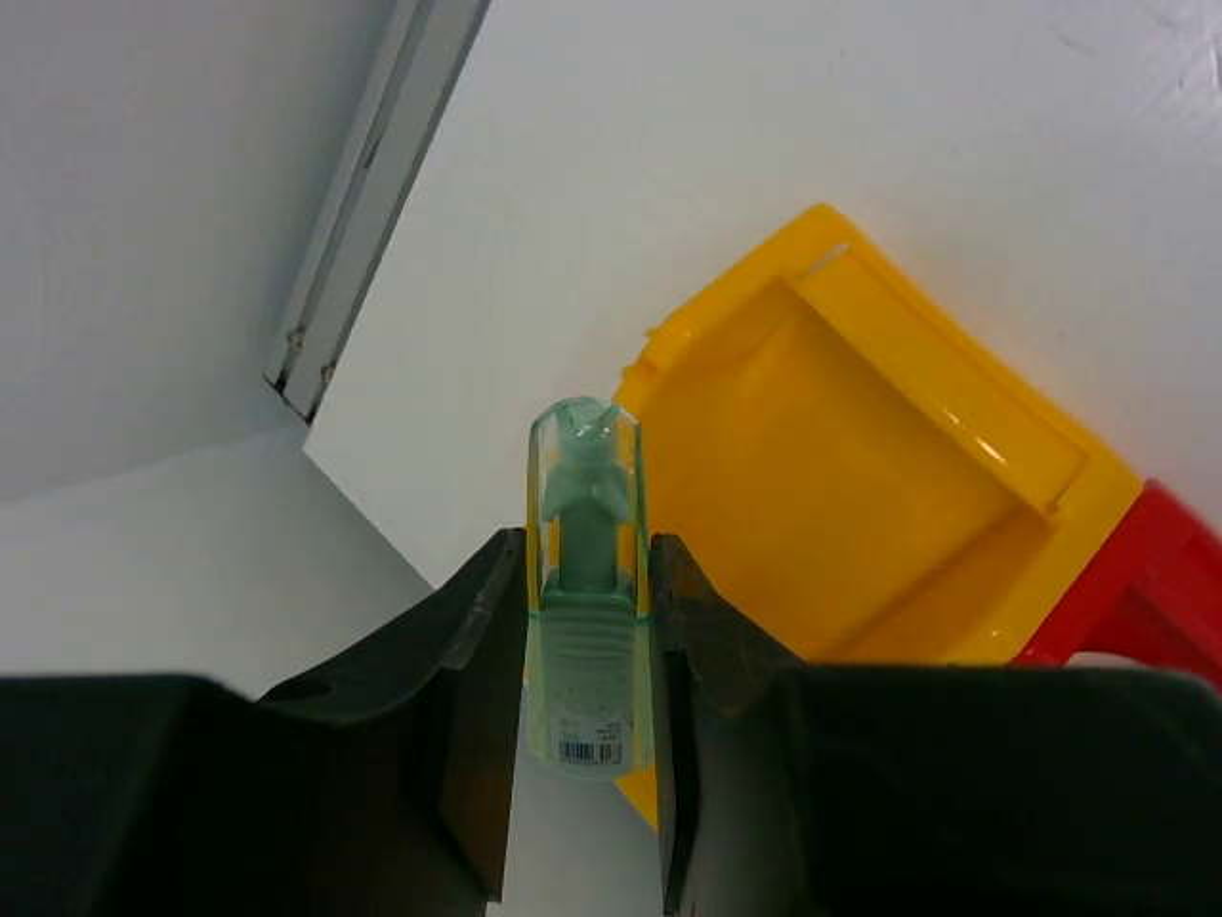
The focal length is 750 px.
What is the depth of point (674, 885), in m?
0.082
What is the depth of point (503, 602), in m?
0.110
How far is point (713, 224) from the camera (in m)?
0.267
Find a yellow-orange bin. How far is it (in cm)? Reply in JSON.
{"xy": [898, 478], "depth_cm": 25.6}
